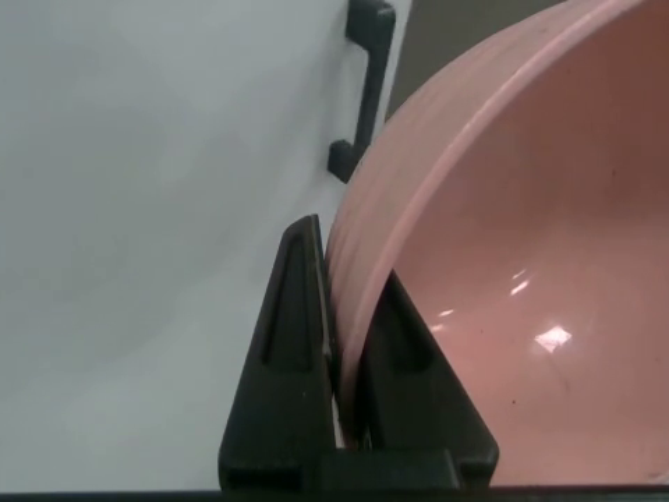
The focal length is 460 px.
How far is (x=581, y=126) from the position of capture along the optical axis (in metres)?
0.14

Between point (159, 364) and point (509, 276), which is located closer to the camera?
point (509, 276)

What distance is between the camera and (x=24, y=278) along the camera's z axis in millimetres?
162

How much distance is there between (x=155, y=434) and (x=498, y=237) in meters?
0.30

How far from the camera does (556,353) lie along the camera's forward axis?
16.3 centimetres

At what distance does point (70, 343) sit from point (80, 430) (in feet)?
0.30

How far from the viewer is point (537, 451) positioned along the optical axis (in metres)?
0.15

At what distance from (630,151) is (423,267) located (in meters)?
0.07

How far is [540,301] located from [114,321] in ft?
0.61

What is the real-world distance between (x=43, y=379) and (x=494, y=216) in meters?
0.21

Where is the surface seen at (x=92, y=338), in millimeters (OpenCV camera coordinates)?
(-118, 43, 211)

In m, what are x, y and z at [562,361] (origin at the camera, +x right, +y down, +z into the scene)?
(0.078, 0.038, 0.162)

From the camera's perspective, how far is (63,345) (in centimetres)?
20.1

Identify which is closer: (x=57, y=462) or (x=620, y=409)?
(x=620, y=409)

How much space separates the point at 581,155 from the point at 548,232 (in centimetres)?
2.7

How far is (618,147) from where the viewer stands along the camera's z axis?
146mm

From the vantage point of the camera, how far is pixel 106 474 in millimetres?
328

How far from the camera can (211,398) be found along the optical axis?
353 mm

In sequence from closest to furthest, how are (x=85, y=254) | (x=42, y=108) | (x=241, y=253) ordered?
(x=42, y=108), (x=85, y=254), (x=241, y=253)

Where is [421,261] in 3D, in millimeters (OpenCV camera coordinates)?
(27, 3, 146)

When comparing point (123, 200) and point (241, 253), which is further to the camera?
point (241, 253)

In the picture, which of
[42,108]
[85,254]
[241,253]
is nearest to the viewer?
[42,108]

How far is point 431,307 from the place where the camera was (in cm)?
15.6
